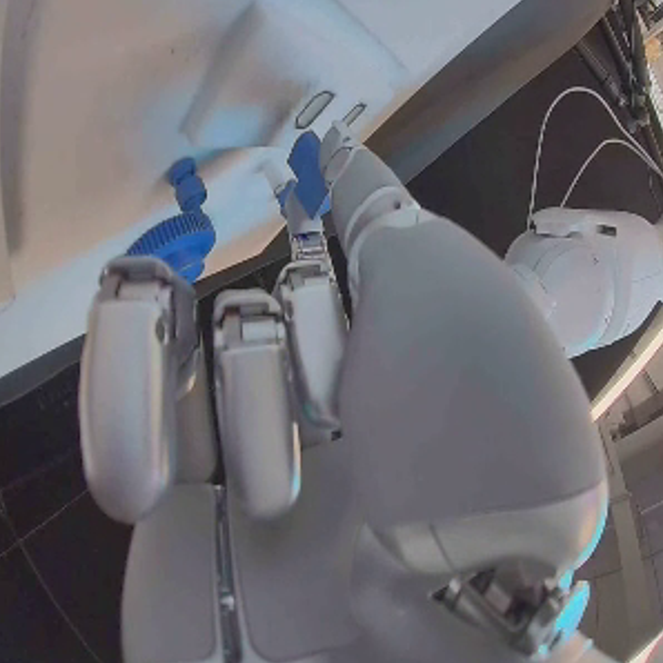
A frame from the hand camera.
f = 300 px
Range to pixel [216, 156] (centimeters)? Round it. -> 13 cm
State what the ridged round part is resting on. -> the pale, whitish surface
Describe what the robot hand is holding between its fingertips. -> a small, flat-sided blue piece
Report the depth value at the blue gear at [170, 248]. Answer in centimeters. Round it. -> 15 cm
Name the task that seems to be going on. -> picking up or handling small parts
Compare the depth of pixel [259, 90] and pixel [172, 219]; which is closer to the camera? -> pixel [259, 90]
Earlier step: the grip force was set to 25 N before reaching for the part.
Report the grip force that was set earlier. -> 25 N
